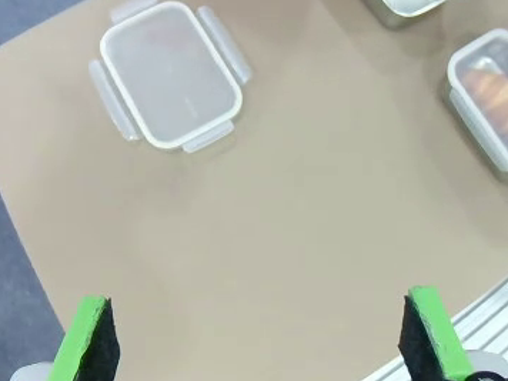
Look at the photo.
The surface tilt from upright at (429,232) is 90 degrees.
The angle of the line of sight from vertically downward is 13 degrees.
